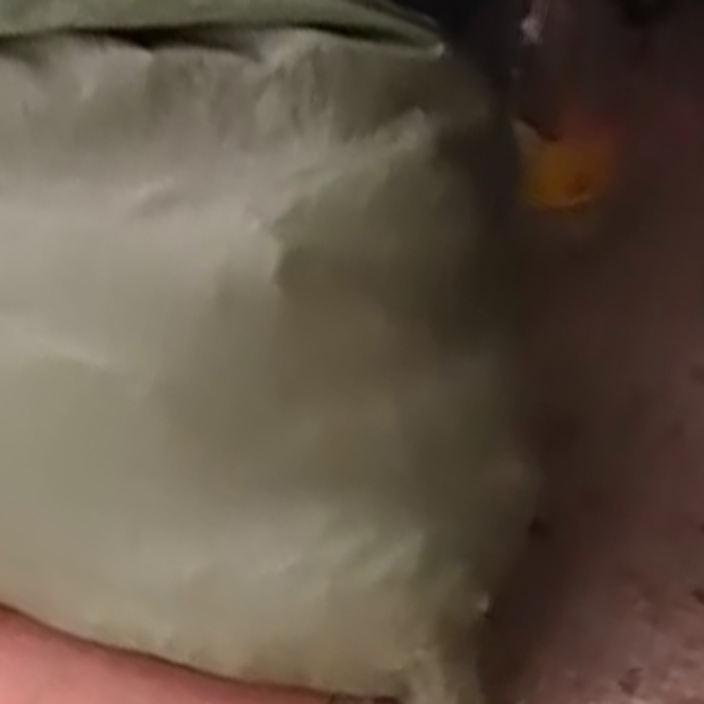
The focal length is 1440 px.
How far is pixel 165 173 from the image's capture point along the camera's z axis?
3.642 feet

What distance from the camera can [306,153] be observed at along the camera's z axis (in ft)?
3.645

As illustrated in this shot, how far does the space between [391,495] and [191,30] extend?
398mm

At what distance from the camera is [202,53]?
1103 mm

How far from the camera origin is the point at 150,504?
1105mm

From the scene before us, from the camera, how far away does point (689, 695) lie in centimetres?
125.4

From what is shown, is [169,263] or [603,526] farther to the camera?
[603,526]

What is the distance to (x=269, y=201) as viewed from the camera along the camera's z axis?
3.618 feet

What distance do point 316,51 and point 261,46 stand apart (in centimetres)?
4.1

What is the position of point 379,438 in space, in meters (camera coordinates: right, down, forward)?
(0.022, 0.070, 1.165)

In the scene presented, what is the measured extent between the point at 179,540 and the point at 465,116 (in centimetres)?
42.3

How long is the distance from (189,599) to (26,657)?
186 millimetres

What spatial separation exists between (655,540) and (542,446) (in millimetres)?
156

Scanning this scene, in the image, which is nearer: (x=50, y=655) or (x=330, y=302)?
(x=330, y=302)

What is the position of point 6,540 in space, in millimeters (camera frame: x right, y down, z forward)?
(-271, 148, 1133)

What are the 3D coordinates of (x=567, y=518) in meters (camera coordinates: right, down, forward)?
(0.211, 0.163, 1.393)

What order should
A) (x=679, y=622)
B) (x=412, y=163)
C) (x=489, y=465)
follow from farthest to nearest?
(x=679, y=622)
(x=489, y=465)
(x=412, y=163)

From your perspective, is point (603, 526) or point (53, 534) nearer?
point (53, 534)

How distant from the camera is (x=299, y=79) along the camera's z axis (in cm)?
109.6

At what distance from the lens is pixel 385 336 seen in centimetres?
112.2

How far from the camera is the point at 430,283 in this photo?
113.5 centimetres

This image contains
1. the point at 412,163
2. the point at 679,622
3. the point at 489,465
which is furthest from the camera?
the point at 679,622

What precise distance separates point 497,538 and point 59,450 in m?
0.368
